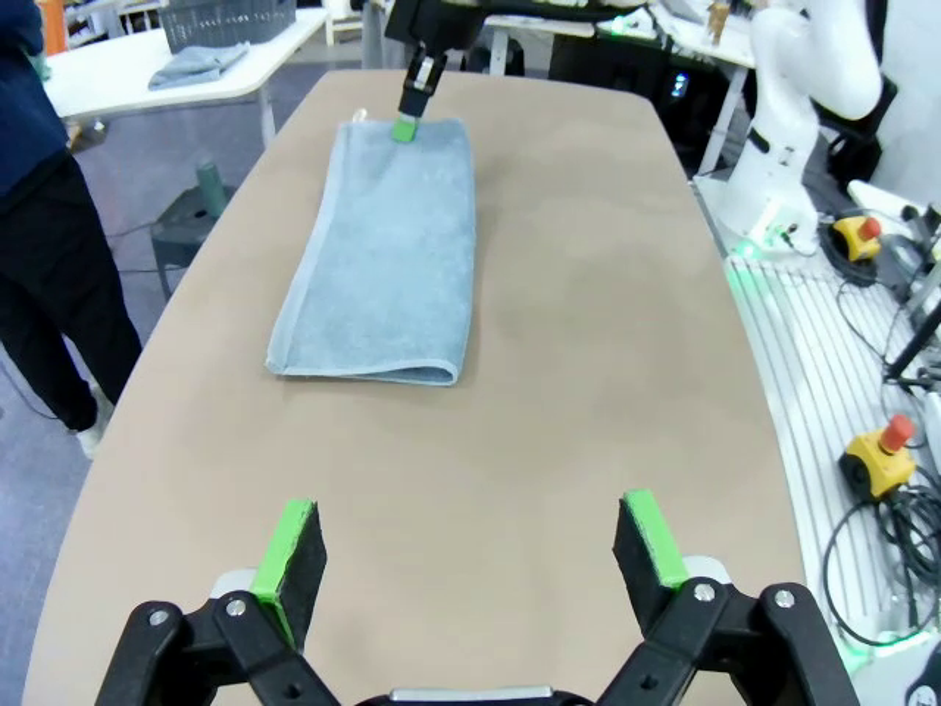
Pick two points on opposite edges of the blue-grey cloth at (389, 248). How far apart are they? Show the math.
Physical size ≈ 17.4 cm
Opposite edges: (307, 243), (473, 255)
Size in the image = √((473 - 307)² + (255 - 243)²) = 166 px
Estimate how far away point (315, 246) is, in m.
0.531
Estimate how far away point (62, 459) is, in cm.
126.6
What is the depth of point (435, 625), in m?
0.325
